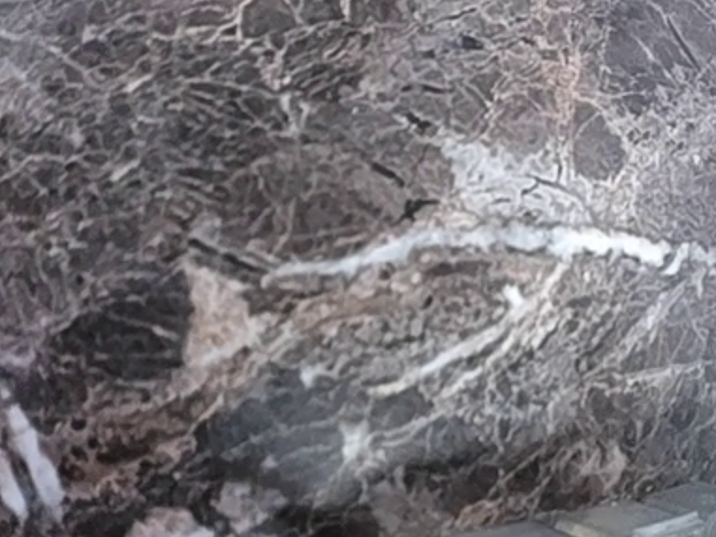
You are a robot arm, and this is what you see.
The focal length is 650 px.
**Question:** What's the depth to the spot at x=256, y=382?
Options: 0.095 metres | 0.196 metres
**Answer:** 0.095 metres

**Question:** From the viewpoint of this shot, is the spot at x=427, y=474 under 0.07 metres away?
Options: Yes | No
**Answer:** No

**Question:** I'm wondering how far the spot at x=256, y=382 is from the spot at x=444, y=243.
Options: 0.040 metres | 0.062 metres | 0.025 metres
**Answer:** 0.040 metres

**Question:** Straight-line distance, the spot at x=220, y=299 to the spot at x=675, y=397?
Options: 0.076 metres | 0.108 metres
**Answer:** 0.108 metres

